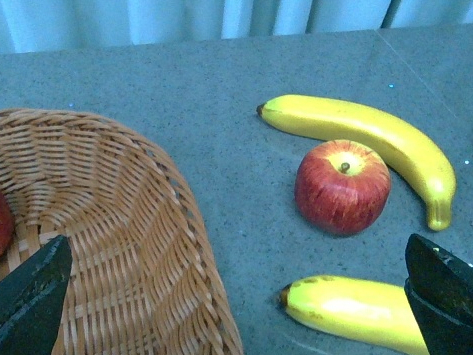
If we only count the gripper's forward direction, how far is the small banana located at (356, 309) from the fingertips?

3.5 in.

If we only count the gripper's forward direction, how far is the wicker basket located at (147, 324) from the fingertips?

3.5 in.

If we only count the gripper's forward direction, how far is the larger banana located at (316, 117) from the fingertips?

10.5 in.

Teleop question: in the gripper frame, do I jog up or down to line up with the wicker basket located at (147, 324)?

Down.

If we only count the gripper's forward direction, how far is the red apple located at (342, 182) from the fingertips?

6.1 in.

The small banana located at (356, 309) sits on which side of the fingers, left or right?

Right.

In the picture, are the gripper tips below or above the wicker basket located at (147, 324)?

Above.

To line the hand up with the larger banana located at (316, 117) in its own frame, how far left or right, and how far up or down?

Right 4.2 in, down 3.4 in.

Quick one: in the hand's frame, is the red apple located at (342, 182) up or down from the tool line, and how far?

Down 3.4 in.

